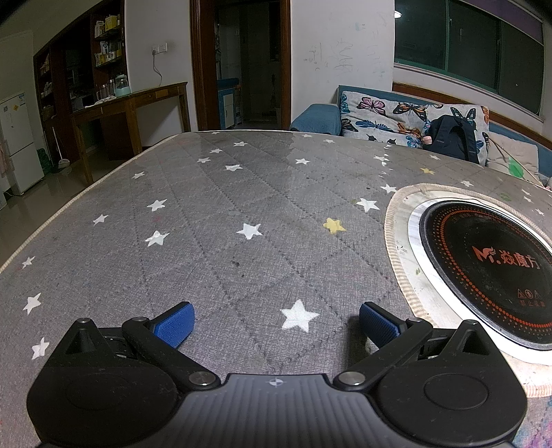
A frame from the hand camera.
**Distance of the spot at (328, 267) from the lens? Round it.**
18 cm.

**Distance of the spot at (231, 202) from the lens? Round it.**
25 cm.

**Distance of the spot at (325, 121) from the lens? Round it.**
111 cm.

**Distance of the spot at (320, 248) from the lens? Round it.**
20 cm.

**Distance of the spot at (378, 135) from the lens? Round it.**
140 cm.

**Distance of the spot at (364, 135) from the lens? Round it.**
140 cm.

